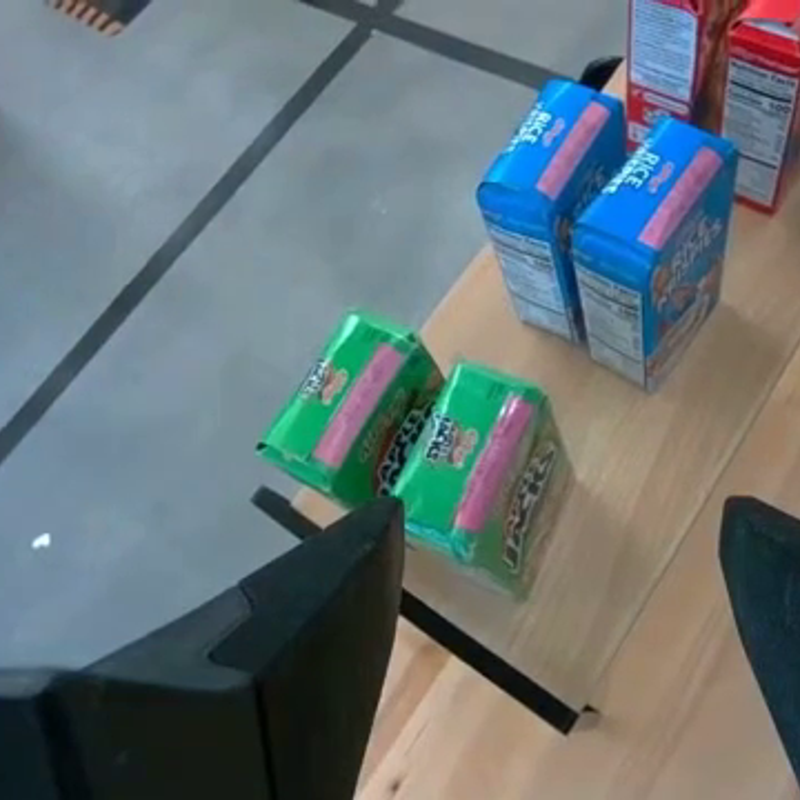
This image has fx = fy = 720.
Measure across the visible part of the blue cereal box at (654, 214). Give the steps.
Actual size ~ 12.9 cm
Endpoints: (630, 378), (668, 121)
Apparent size = sqrt((668 - 630)**2 + (378 - 121)**2) = 260 px
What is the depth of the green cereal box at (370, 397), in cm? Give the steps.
Actual size ~ 7.5 cm
Endpoints: (310, 486), (414, 334)
Apparent size = sqrt((414 - 310)**2 + (486 - 334)**2) = 184 px
Depth = focal length * actual size / apparent size = 720 * 7.5 / 184 = 29.3 cm
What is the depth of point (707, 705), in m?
0.469
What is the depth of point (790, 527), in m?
0.093
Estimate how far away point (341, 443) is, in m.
0.287
